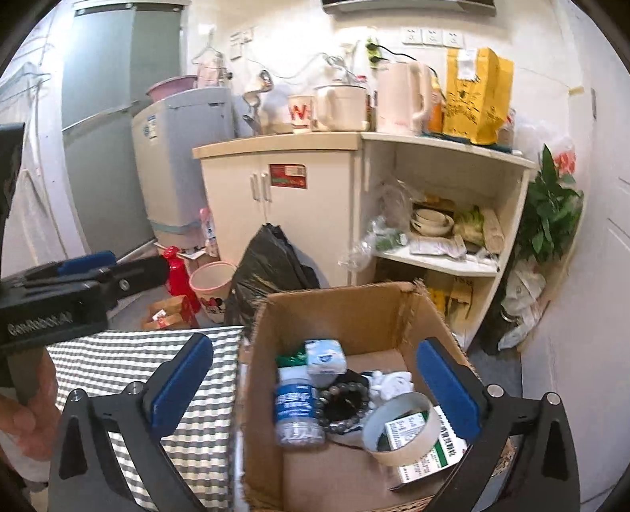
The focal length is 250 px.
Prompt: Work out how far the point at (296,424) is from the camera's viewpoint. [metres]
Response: Approximately 0.25 metres.

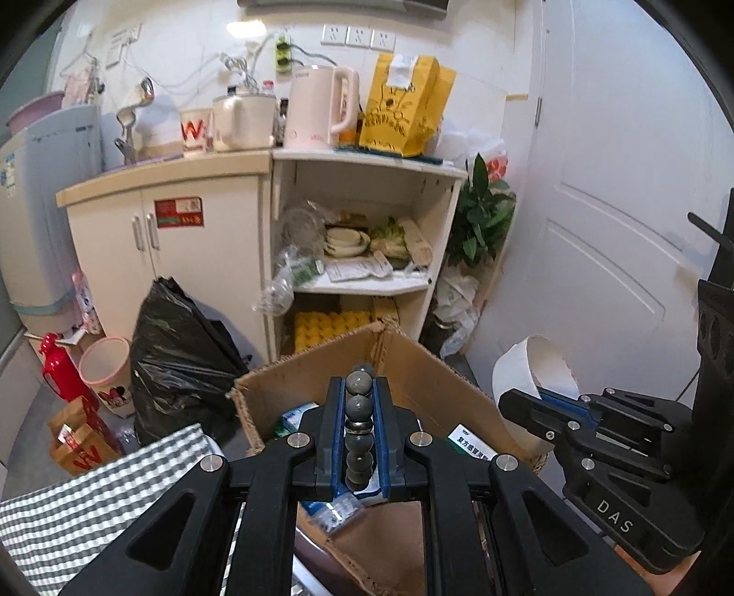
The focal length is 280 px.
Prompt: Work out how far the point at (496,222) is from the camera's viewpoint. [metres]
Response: Approximately 0.73 metres.

